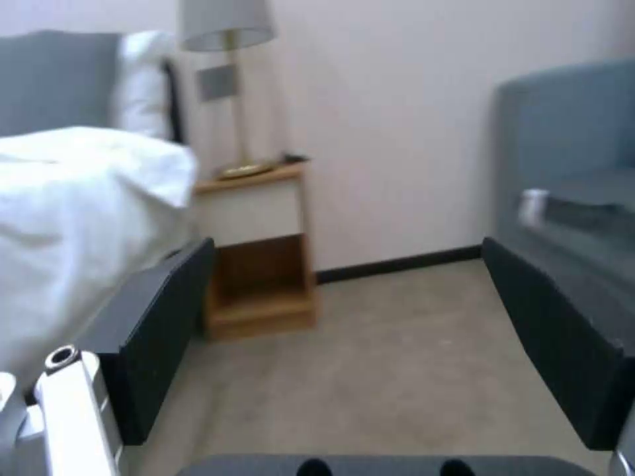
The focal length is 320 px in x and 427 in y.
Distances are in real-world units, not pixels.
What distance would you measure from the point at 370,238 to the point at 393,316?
0.355 metres

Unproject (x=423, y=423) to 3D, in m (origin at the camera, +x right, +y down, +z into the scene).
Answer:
(0.246, 0.325, 0.767)

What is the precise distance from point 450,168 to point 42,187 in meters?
1.366

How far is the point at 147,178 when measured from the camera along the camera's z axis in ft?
2.683

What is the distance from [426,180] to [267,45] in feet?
2.606

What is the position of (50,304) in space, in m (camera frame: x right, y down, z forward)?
(-0.432, 0.076, 0.515)

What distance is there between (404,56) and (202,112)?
849 millimetres

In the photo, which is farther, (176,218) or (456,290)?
(456,290)

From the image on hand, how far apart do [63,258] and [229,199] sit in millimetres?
545

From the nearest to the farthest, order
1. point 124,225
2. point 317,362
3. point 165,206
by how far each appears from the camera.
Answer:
point 124,225 → point 165,206 → point 317,362

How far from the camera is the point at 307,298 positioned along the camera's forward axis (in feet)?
4.017

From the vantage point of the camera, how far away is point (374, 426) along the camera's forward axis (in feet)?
2.570

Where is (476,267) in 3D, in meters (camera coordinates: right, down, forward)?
(0.687, 0.086, 1.413)

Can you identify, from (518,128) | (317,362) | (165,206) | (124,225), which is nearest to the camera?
(124,225)

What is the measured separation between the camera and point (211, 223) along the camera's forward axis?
1.090 metres

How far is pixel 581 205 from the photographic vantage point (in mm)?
867

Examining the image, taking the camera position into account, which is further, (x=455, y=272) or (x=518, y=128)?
(x=455, y=272)

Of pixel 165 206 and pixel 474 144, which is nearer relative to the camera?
pixel 165 206

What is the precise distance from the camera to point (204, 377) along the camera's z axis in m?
1.032

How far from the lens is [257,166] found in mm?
1121

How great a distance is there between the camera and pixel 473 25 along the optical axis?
4.246 feet

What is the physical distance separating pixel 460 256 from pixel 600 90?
675 millimetres

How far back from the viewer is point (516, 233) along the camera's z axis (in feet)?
4.103
